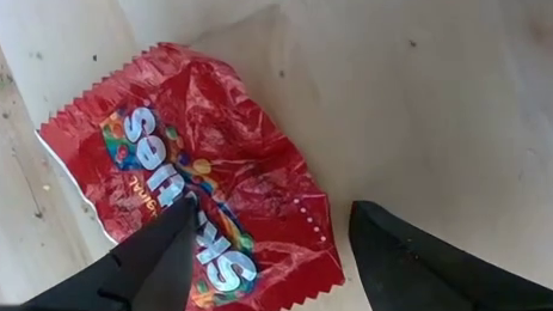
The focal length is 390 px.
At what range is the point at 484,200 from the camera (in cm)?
9.0

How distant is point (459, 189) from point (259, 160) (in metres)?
0.046

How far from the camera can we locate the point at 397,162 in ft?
0.300

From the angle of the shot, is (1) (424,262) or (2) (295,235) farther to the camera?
(2) (295,235)

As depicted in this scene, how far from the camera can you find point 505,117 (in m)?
0.086

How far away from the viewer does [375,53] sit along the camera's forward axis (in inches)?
3.46

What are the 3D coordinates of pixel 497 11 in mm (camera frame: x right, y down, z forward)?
(45, -29, 82)

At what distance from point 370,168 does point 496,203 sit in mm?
28

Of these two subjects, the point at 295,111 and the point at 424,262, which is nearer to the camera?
the point at 424,262

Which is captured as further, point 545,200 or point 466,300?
point 545,200

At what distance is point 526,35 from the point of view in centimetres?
8.2

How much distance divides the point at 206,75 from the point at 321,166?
36mm

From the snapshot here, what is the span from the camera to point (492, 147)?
0.087 meters

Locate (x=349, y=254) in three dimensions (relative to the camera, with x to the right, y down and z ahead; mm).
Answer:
(18, 25, 98)

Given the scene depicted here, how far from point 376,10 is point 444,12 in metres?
0.014

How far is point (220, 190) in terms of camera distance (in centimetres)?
9.9

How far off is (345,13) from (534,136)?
0.048 meters

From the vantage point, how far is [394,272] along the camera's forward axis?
8.3 centimetres

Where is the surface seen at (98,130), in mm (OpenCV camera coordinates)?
(-48, -7, 101)

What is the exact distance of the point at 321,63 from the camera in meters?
0.091

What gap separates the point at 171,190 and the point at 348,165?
0.045 m
